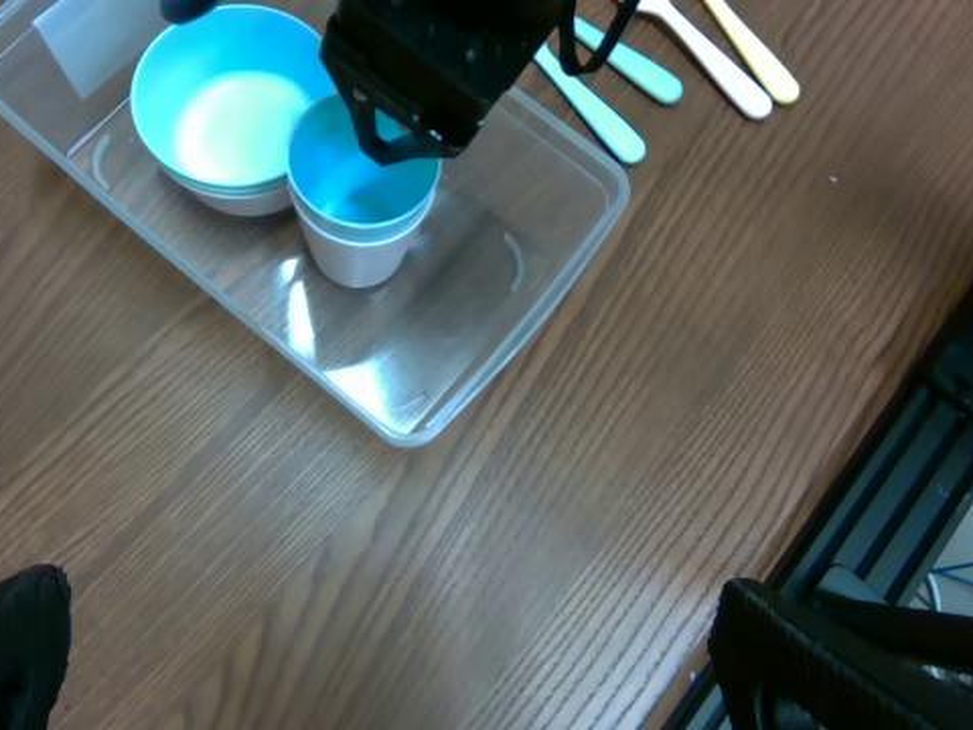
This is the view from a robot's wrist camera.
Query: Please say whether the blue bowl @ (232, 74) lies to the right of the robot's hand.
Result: No.
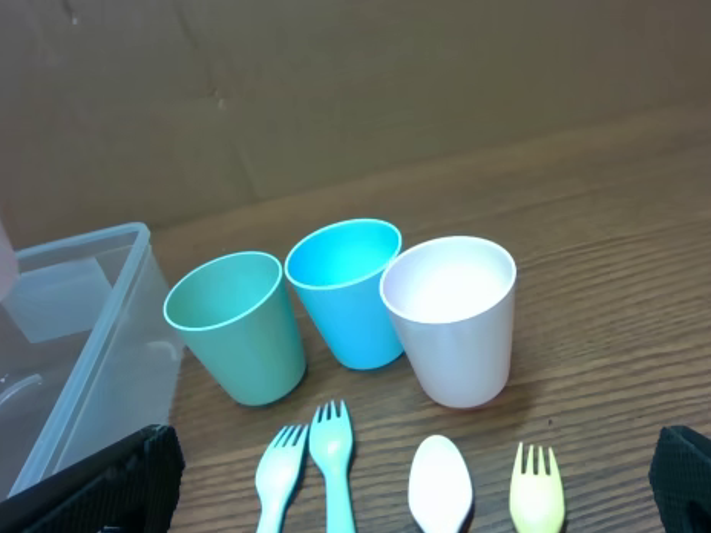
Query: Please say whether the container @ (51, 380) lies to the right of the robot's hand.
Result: No.
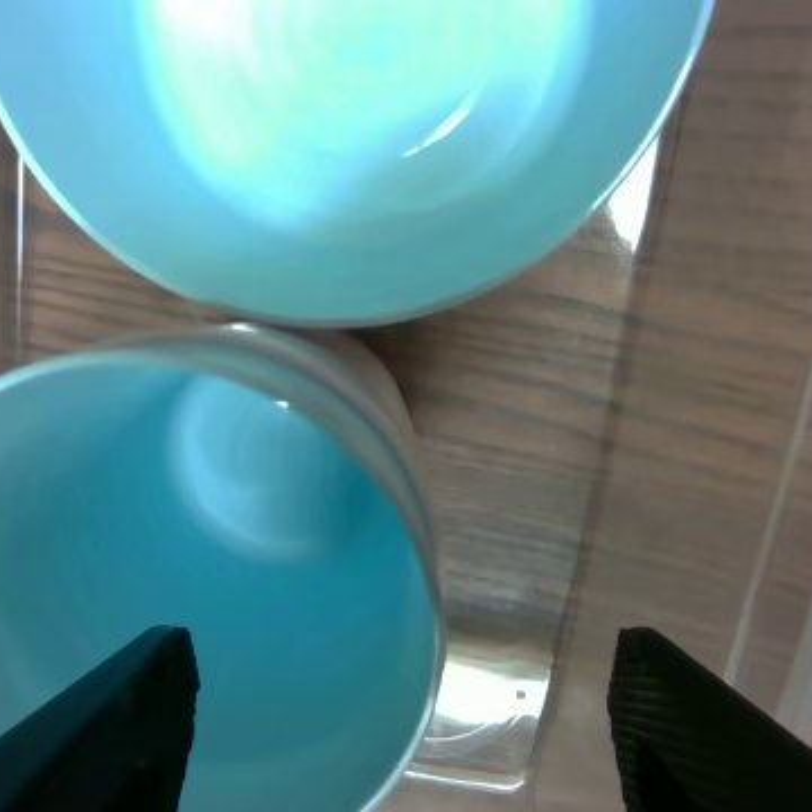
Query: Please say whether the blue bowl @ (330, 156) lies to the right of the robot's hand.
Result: No.
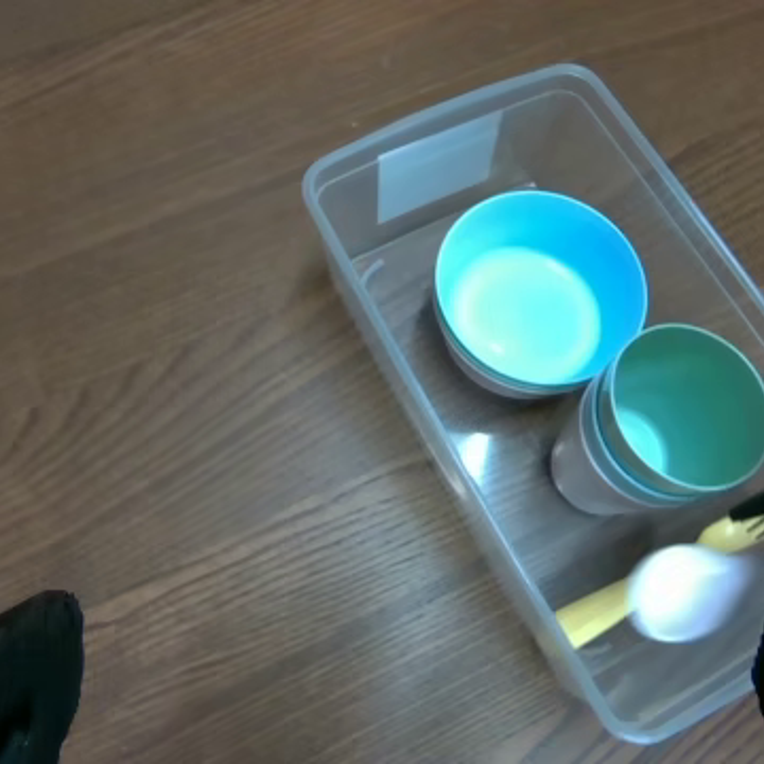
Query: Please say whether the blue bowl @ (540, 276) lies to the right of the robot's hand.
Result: Yes.
